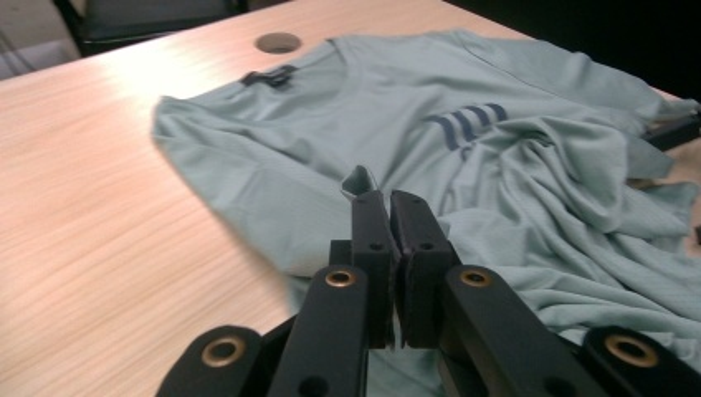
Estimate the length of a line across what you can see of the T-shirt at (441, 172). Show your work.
Physical size ≈ 37.5 cm
Endpoints: (156, 120), (688, 218)
Size in the image = √((688 − 156)² + (218 − 120)²) = 541 px
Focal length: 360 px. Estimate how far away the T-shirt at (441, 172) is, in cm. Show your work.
Depth = focal length × physical size ÷ size in the image = 360 × 37.5 ÷ 541 = 25.0 cm
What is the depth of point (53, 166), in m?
0.251
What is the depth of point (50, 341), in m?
0.176
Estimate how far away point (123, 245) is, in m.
0.213
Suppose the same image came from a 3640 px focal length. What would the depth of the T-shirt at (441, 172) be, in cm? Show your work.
Depth = focal length × physical size ÷ size in the image = 3640 × 37.5 ÷ 541 = 252.3 cm
